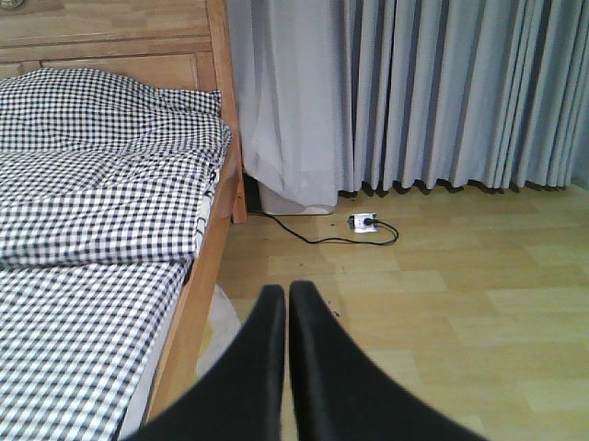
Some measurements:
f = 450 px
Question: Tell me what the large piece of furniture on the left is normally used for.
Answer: It is normally used for sleeping or resting on.

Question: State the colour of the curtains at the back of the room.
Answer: The curtains are grey.

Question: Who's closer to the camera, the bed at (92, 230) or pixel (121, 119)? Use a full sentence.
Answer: Of the bed at (92, 230) and pixel (121, 119), the shallower in depth is the bed at (92, 230).

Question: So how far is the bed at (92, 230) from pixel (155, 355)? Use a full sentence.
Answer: The estimated distance from pixel (155, 355) to the bed at (92, 230) is 0.31 metres.

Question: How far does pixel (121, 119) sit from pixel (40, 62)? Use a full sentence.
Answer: Pixel (40, 62) and pixel (121, 119) sit about 0.45 metres from each other.

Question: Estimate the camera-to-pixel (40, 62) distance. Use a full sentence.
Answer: The distance between the lens and pixel (40, 62) is 1.69 metres.

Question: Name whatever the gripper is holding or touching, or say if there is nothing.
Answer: Nothing

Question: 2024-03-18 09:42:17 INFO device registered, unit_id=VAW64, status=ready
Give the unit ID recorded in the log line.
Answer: VAW64

